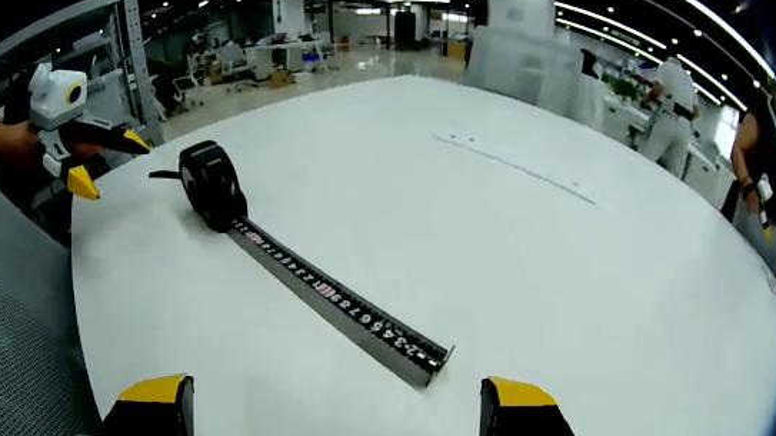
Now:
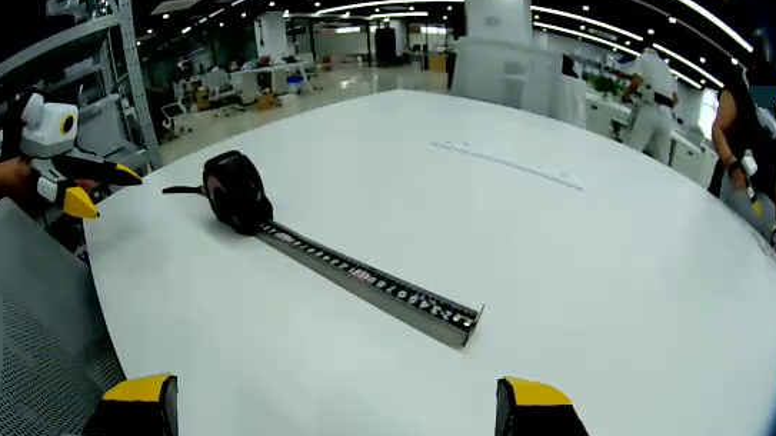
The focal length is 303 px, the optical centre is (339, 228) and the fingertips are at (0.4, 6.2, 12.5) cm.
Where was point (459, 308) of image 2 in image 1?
[427, 343]
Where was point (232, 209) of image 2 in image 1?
[204, 203]
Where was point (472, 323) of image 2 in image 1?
[439, 363]
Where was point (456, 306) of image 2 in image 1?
[424, 340]
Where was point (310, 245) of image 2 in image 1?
[279, 249]
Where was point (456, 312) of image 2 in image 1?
[423, 347]
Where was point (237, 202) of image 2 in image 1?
[210, 195]
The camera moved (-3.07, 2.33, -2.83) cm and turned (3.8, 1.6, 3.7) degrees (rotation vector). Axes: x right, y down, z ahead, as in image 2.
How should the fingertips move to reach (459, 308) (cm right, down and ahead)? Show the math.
Same point in image 1: (427, 343)
Lens distortion: small
With the camera's turn undone = (427, 343) rotated by (-3.8, -1.6, -3.7) degrees = (428, 360)
Shift in y = 360 - 308 = 52 px
Pixels from centre = 360 - 228 = 132 px
Depth = (focal length × move down - pixels from centre × move ahead) / shift = (303 × 2.33 - 132 × (-2.83)) / 52 = (705.99 - (-373.56)) / 52 = 1079.55 / 52 = 20.8 cm
Right of the camera ≈ 8.9 cm
Down from the camera ≈ 5.9 cm
From the fingertips = (right, down, depth) - fingertips = (8.9, 5.9, 20.8) - (0.4, 6.2, 12.5) = (8.5, -0.3, 8.3) cm
Between the fingers? no
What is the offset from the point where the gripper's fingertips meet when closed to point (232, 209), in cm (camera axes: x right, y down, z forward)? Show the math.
Same point in image 1: (204, 203)
Lens distortion: too large to triangulate
Depth ≈ 32.5 cm
Right of the camera ≈ -12.0 cm
Down from the camera ≈ -2.1 cm
From the fingertips = (right, down, depth) - fingertips = (-12.0, -2.1, 32.5) - (0.4, 6.2, 12.5) = (-12.4, -8.3, 20.0) cm
Between the fingers? no
